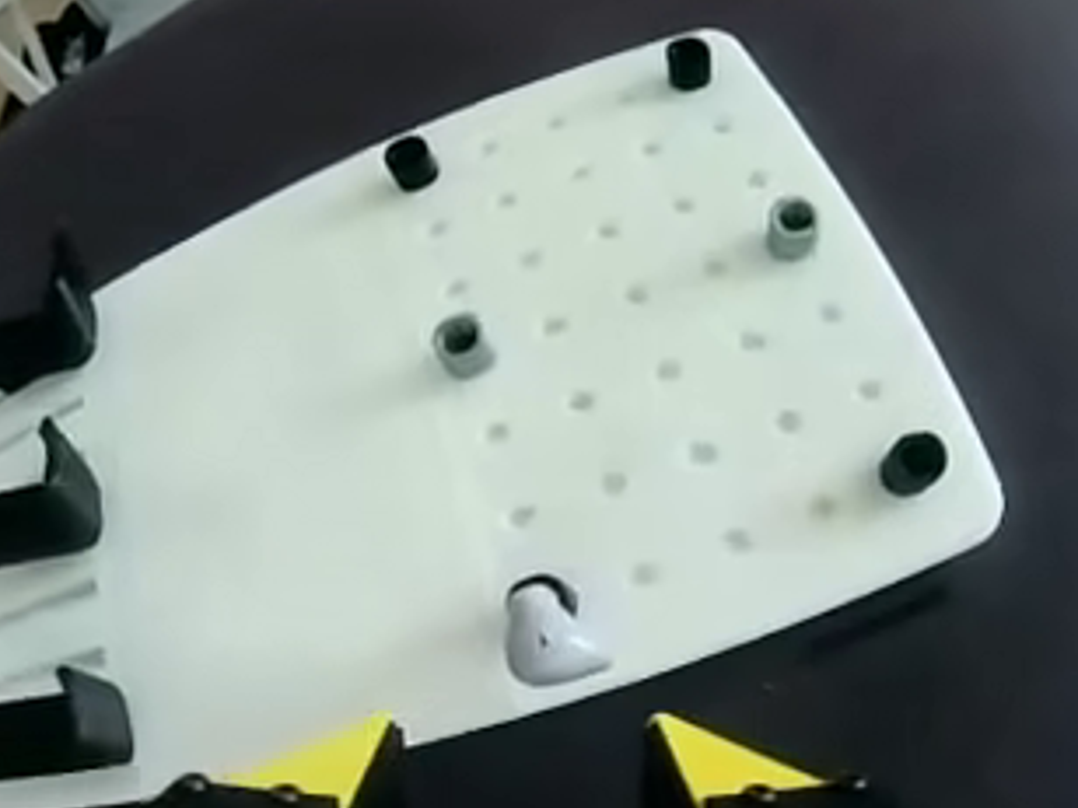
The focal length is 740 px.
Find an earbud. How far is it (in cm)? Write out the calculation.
Pixel: (547, 638)
Endpoints: (518, 583), (570, 682)
Size in the image = √((570 - 518)² + (682 - 583)²) = 112 px
True size ≈ 1.9 cm
Distance = focal length · true size / size in the image = 740 · 1.9 / 112 = 12.6 cm
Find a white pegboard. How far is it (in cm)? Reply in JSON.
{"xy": [624, 348], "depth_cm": 16.5}
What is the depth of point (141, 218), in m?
0.22
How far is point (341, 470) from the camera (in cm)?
17.0
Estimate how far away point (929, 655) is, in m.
0.14
